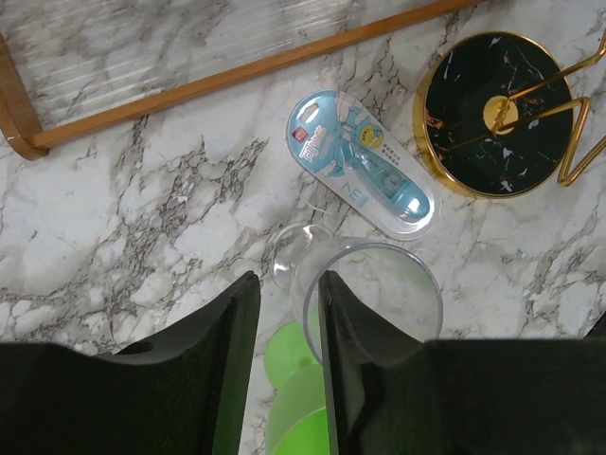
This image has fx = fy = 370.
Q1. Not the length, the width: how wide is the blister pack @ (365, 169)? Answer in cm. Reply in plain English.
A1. The blister pack @ (365, 169) is roughly 7.8 centimetres across.

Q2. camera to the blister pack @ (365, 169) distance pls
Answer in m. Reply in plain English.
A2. The blister pack @ (365, 169) is at a depth of 0.330 metres.

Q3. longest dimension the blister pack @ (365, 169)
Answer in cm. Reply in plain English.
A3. The estimate for the length of the blister pack @ (365, 169) is 16.9 centimetres.

